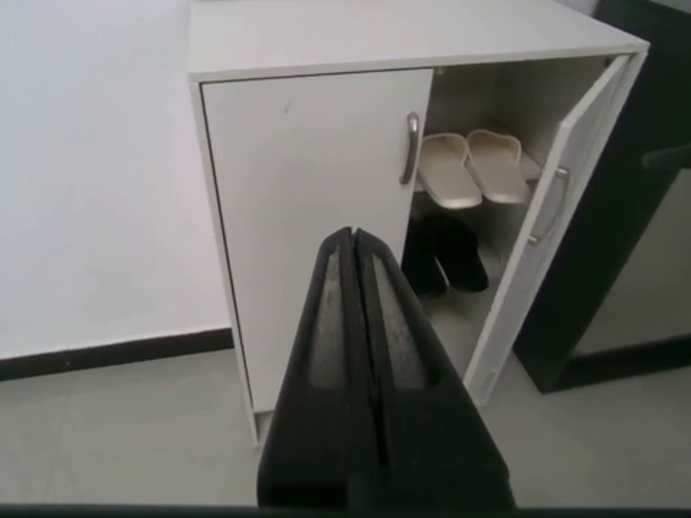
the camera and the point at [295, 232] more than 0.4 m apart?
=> Yes.
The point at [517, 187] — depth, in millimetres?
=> Approx. 755 mm.
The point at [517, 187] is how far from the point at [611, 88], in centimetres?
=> Approx. 17.9 cm.
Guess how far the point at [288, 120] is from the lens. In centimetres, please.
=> Approx. 54.4 cm.
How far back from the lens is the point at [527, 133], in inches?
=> Approx. 34.8 in.
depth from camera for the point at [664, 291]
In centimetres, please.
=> Approx. 104.9 cm.
